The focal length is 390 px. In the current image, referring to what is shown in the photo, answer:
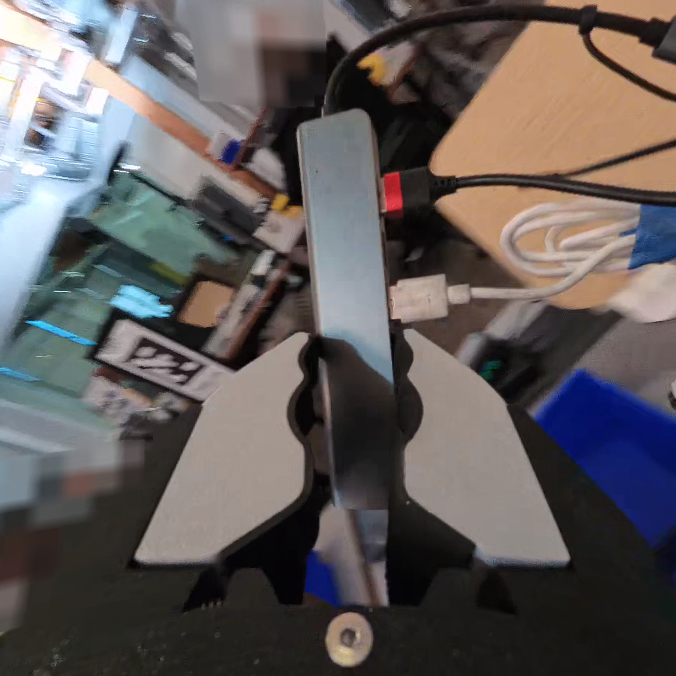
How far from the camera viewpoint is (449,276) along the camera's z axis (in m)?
2.034

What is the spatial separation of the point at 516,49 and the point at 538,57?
0.021 meters

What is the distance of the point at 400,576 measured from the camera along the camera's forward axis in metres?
0.253

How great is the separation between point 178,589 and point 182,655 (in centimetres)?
1.2

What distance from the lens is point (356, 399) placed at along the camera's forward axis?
5.09 inches

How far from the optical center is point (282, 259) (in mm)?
2221

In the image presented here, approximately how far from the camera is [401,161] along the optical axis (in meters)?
1.759

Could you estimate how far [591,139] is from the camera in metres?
0.370

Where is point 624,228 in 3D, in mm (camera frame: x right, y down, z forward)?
(143, -53, 192)

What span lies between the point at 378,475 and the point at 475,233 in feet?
1.150

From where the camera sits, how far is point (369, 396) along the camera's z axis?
0.129m

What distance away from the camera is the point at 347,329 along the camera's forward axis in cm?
12.9

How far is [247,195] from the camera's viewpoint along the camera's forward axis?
4844mm

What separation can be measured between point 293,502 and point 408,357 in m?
0.056

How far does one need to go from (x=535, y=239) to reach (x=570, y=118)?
10.9cm

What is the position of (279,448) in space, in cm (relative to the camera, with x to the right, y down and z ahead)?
(-1.2, 2.4, 8.1)

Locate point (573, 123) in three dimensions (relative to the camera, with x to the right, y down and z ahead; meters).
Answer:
(0.222, -0.198, 0.372)
